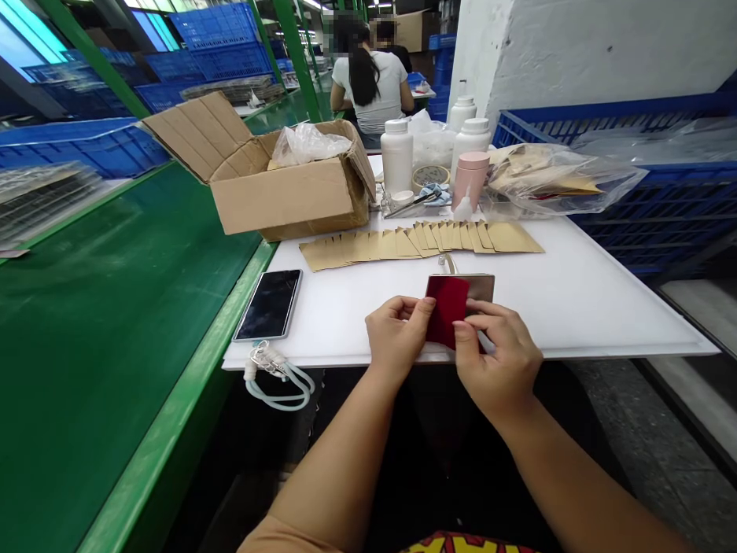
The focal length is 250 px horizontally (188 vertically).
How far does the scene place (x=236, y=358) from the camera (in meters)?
0.34

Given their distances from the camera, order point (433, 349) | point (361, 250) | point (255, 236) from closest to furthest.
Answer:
point (433, 349), point (361, 250), point (255, 236)

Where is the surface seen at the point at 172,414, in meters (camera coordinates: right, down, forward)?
(-0.230, 0.215, 0.305)

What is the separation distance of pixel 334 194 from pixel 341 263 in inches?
5.80

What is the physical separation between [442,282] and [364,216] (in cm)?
28.4

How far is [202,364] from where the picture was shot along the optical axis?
1.120ft

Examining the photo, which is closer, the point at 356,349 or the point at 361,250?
the point at 356,349

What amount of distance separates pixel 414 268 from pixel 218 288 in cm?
35.1

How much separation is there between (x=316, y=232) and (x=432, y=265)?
249 millimetres

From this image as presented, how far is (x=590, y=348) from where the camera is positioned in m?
0.30

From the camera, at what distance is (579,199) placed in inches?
17.76

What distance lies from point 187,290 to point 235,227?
0.628 ft

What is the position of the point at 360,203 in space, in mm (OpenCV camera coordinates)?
(-13, -179, 467)

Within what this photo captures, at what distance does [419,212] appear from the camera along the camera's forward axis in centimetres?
56.4

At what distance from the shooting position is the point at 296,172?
0.38 metres

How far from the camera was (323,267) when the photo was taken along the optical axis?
44.5 centimetres

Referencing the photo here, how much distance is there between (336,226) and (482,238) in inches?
10.86

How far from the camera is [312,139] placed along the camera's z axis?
518 millimetres

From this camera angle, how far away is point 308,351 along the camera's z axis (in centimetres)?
33.4

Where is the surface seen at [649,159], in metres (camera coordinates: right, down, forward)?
(0.675, -0.373, 0.581)

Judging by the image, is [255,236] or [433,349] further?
[255,236]

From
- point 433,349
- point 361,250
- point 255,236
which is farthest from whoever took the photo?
point 255,236
